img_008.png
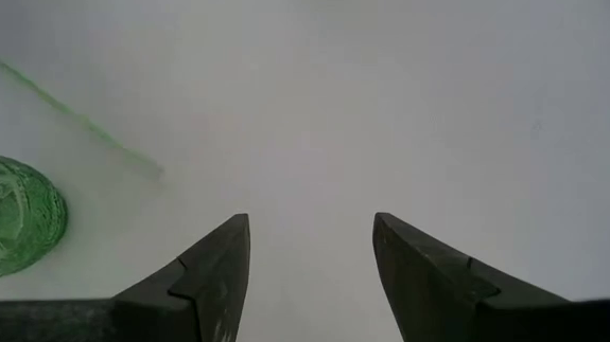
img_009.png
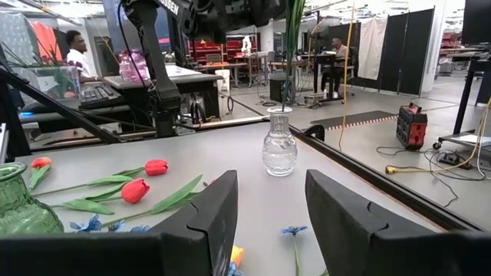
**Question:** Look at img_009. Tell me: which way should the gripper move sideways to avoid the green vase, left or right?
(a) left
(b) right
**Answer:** (b)

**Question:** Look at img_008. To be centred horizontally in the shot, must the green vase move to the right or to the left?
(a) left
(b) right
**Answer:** (b)

